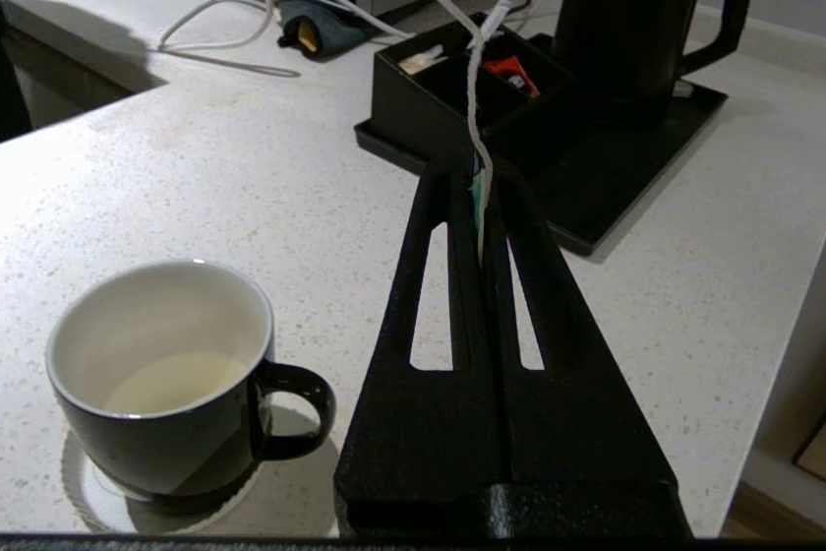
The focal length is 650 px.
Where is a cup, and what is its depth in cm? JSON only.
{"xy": [166, 375], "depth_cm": 31.7}
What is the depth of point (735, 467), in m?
0.350
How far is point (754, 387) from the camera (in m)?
0.396
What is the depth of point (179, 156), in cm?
54.4
